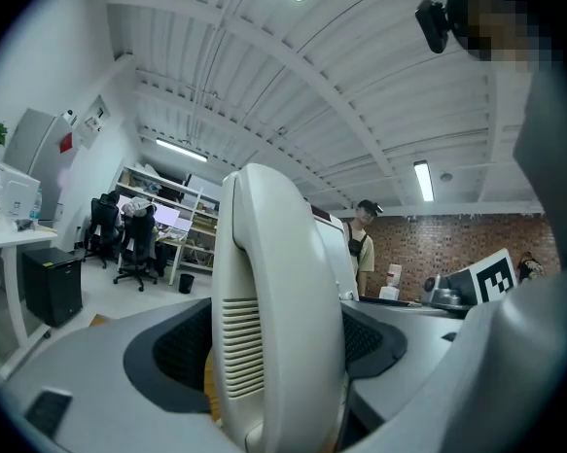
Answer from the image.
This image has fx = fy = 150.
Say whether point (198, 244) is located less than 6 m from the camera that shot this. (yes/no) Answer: yes
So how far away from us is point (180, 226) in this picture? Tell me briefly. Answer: Point (180, 226) has a depth from the camera of 2.40 m.
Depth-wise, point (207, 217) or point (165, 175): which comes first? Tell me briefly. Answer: Comparing point (207, 217) with point (165, 175), the nearer to the camera is point (207, 217).
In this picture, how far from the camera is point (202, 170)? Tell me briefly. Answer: Point (202, 170) appears at a camera distance of 3.42 m.
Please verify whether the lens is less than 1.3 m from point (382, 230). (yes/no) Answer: no
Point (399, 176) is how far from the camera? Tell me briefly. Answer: The z-distance from the camera to point (399, 176) is 2.11 m.
